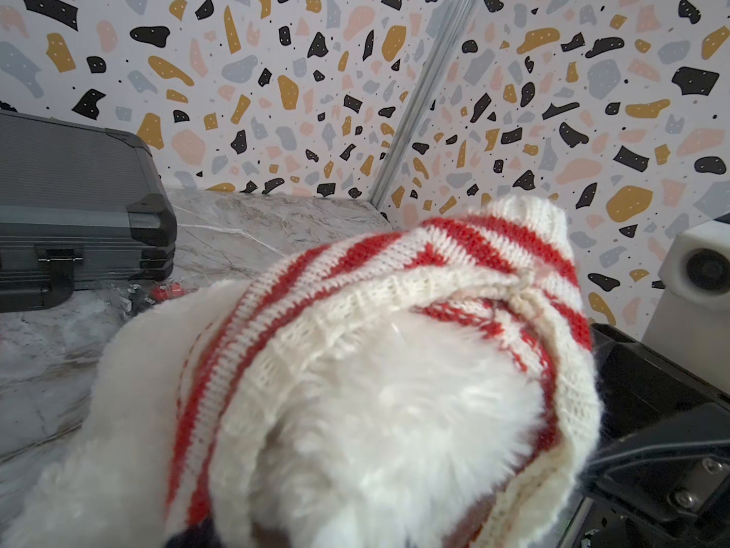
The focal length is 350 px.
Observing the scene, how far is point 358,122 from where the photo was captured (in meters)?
0.816

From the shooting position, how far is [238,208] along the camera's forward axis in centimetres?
64.7

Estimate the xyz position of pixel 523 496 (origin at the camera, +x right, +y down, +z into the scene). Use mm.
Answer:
(36, 48, 79)

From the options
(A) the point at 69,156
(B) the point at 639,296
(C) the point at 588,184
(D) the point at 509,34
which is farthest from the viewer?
(D) the point at 509,34

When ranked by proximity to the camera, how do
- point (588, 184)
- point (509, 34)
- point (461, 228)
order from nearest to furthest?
point (461, 228), point (588, 184), point (509, 34)

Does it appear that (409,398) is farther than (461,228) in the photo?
No

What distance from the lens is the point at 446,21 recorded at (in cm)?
79.2

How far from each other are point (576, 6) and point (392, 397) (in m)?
0.869

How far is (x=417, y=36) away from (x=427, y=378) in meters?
0.865

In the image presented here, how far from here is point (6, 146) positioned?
36.0cm

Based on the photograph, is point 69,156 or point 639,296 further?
point 639,296

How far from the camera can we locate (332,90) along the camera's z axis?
0.731 meters

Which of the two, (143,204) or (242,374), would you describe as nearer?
(242,374)

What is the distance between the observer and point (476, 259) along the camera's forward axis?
85 mm

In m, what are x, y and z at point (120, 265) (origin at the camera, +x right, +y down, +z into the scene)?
(-0.273, -0.008, 0.380)

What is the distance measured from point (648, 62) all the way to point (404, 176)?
504 mm

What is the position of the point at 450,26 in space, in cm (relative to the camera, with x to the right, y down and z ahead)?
(18.6, -50.5, 79.2)

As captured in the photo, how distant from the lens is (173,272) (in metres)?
0.461

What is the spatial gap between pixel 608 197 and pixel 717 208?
14.4 cm

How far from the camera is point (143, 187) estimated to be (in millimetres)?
406

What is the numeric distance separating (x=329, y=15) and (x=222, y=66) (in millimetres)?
211

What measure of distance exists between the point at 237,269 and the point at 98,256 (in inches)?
7.19

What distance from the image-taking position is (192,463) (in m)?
0.073
